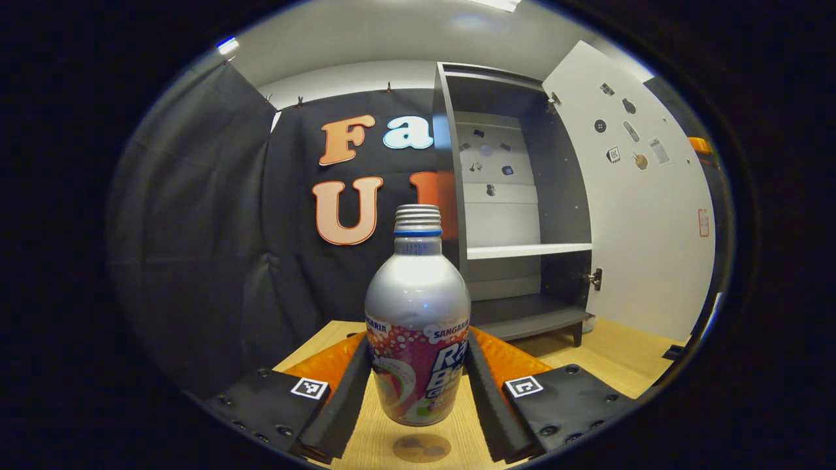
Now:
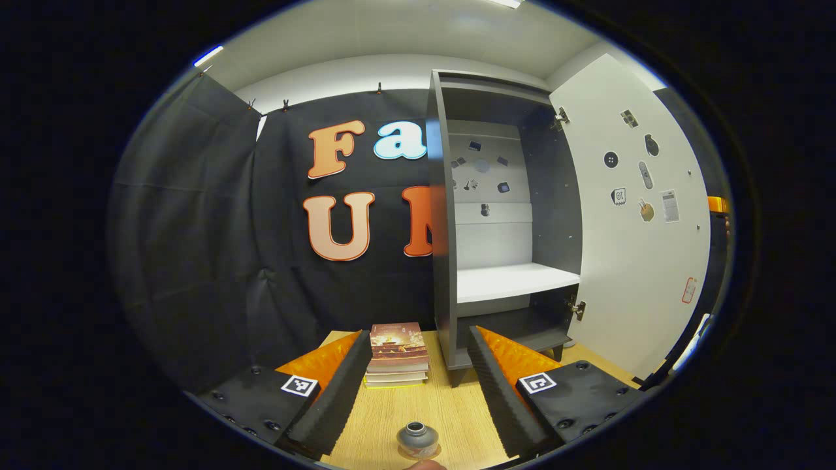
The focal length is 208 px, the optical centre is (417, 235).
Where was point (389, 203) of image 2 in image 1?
[397, 188]
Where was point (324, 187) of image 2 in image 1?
[334, 173]
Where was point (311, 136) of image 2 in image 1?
[323, 128]
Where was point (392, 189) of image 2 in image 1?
[400, 175]
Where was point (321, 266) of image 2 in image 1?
[326, 251]
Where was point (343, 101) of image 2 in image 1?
[355, 99]
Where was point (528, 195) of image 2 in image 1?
[532, 178]
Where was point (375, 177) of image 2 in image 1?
[384, 164]
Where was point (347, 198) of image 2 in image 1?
[356, 183]
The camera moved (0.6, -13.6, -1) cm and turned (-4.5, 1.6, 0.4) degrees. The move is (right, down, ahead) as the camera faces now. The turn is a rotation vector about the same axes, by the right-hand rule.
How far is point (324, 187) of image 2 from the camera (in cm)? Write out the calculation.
Match in image 1: (334, 173)
Lens distortion: too large to triangulate
Depth ≈ 79.3 cm
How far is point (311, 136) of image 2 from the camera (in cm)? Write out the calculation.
Match in image 1: (323, 128)
Lens distortion: too large to triangulate
Depth ≈ 79.2 cm
